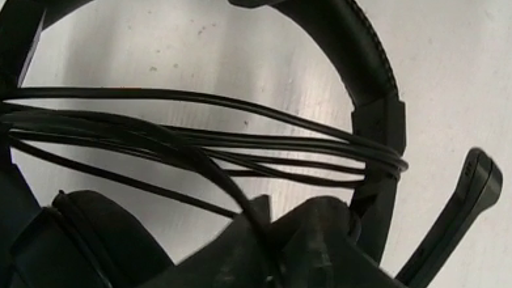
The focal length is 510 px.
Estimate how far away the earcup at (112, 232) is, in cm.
15.3
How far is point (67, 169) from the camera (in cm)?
26.4
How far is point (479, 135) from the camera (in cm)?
37.0
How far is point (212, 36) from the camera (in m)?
0.286
